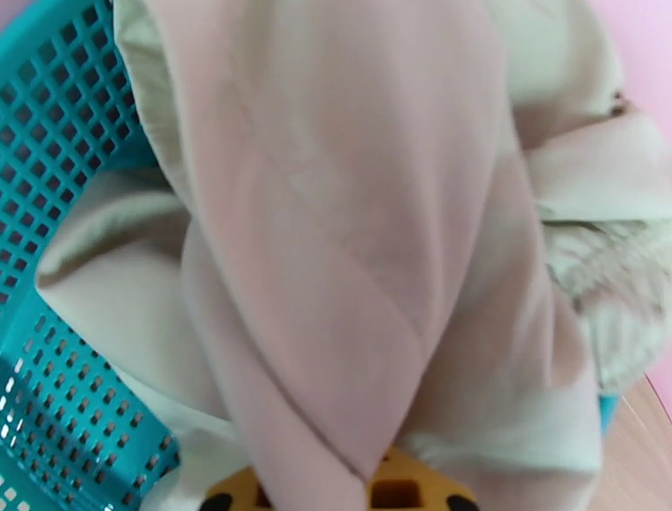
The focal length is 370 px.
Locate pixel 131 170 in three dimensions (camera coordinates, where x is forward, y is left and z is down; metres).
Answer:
(0.146, 0.092, -0.039)

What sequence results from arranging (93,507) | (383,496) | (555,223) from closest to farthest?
(383,496) → (555,223) → (93,507)

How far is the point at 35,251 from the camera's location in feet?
0.439

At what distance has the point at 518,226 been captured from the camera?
0.285ft

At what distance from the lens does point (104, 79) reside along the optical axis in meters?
0.119

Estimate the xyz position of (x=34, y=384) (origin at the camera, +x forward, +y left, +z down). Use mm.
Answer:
(131, 156, 65)

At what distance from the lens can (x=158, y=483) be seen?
0.440 feet

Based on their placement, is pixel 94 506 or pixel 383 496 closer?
pixel 383 496

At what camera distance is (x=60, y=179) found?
0.128 metres

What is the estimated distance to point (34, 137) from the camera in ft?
0.338

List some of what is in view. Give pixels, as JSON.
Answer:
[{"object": "teal mesh basket", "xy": [29, 166]}, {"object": "cream-beige garment", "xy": [329, 212]}]

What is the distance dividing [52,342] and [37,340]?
10 mm

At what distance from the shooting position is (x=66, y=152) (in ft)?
0.405

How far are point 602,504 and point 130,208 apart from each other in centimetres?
44.9

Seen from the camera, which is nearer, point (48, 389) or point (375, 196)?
point (375, 196)

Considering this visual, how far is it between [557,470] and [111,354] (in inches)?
6.05

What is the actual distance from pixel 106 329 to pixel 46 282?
0.042 m

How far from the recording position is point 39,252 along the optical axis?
136 mm
